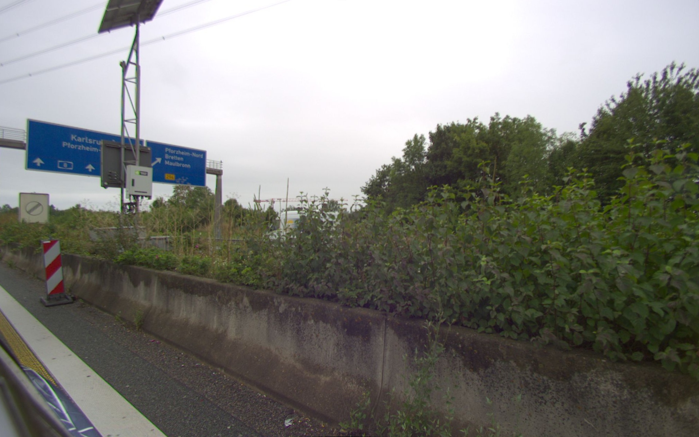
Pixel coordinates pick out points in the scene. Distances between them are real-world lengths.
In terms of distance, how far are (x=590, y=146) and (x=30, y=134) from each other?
145ft

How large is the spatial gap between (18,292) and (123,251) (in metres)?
3.58

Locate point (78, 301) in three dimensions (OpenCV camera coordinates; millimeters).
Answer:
(-5124, 1578, 7004)

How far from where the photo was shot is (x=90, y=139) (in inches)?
1350

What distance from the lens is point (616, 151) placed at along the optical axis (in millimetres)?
23744

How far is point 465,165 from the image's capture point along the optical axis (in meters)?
30.7

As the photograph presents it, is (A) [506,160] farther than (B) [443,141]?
No

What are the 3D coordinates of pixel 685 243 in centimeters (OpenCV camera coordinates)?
(174, 13, 185)

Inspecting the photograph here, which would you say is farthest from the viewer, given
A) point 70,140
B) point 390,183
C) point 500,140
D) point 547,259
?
point 390,183

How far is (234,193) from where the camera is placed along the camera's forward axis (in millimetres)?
7127

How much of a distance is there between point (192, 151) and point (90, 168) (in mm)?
10265

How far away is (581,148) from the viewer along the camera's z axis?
26790 millimetres

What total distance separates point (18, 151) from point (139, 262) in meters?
36.1

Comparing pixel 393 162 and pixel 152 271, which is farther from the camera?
pixel 393 162

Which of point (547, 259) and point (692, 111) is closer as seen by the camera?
point (547, 259)

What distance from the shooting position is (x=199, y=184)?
42.4m

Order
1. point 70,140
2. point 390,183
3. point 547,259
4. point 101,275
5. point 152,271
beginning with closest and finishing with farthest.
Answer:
point 547,259 < point 152,271 < point 101,275 < point 70,140 < point 390,183

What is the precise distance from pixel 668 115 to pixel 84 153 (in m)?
45.1

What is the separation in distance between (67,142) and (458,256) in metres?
40.2

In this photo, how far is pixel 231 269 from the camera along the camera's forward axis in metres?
5.67

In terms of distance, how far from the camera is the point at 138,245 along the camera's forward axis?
6876 mm

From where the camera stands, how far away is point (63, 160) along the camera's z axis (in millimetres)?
32697

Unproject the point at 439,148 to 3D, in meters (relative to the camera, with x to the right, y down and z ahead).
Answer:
(9.09, -6.43, 34.67)
